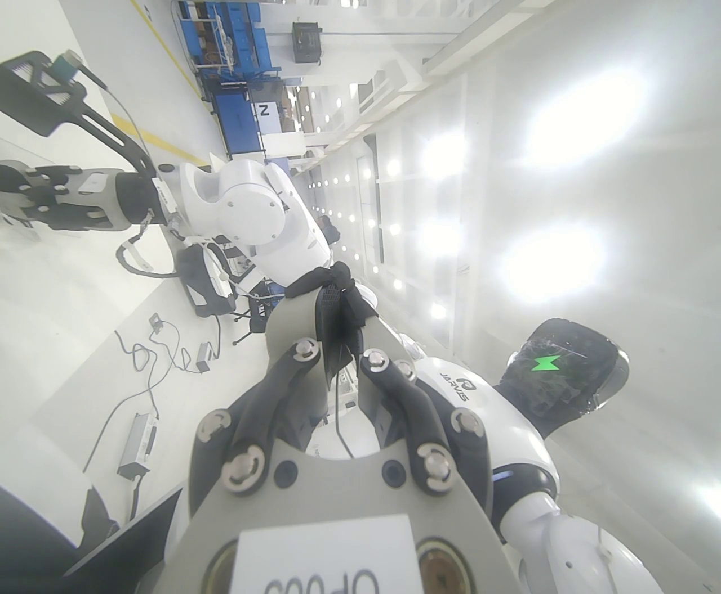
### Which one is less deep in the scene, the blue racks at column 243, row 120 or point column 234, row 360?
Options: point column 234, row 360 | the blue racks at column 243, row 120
point column 234, row 360

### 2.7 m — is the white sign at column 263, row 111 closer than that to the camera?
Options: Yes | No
No

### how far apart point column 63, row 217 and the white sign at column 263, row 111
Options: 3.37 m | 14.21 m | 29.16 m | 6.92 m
6.92 m

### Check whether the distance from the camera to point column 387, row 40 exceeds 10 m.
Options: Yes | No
No

